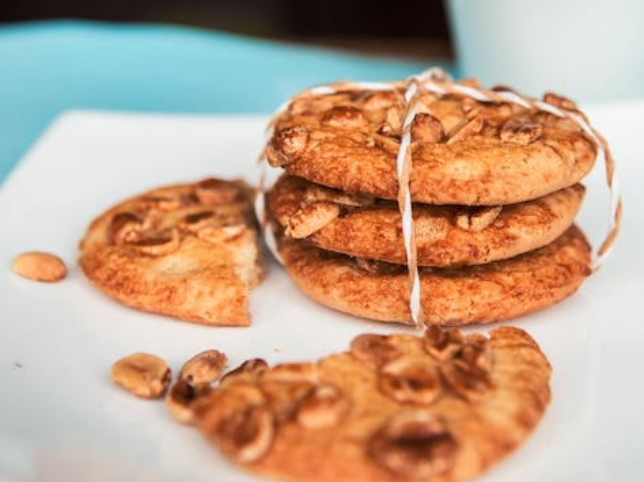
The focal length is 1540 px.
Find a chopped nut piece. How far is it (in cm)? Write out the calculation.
Location: (415, 446)
Edge pixels: (368, 443), (457, 448)
Size in pixels = √((457 − 368)² + (448 − 443)²) = 89 px
Actual size ≈ 1.5 cm
Depth = focal length × actual size ÷ size in pixels = 1540 × 1.5 ÷ 89 = 26.0 cm
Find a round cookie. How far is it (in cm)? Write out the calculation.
Location: (439, 141)
Edge pixels: (271, 133), (594, 150)
Size in pixels = √((594 − 271)² + (150 − 133)²) = 323 px
Actual size ≈ 6.9 cm
Depth = focal length × actual size ÷ size in pixels = 1540 × 6.9 ÷ 323 = 32.9 cm
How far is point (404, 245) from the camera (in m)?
0.32
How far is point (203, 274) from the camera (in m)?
0.33
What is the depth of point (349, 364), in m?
0.29
